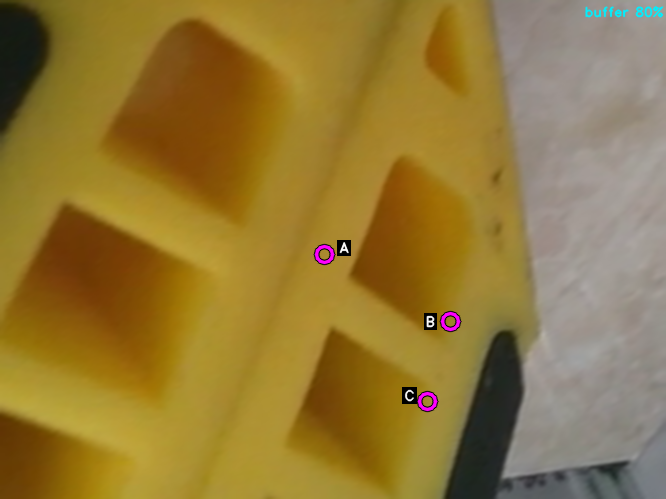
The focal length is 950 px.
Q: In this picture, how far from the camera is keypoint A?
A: About 2.4 inches
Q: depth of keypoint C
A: About 2.7 inches
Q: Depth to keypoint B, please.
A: About 2.7 inches
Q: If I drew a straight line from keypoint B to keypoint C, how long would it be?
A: About 0.2 inches
